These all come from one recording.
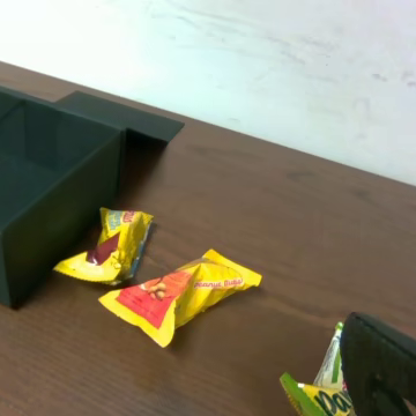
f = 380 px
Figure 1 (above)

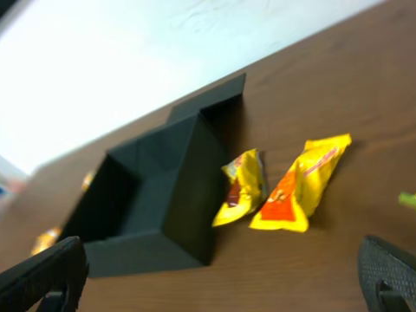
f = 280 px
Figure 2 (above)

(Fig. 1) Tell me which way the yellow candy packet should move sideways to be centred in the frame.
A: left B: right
B
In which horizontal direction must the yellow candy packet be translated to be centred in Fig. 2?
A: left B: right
A
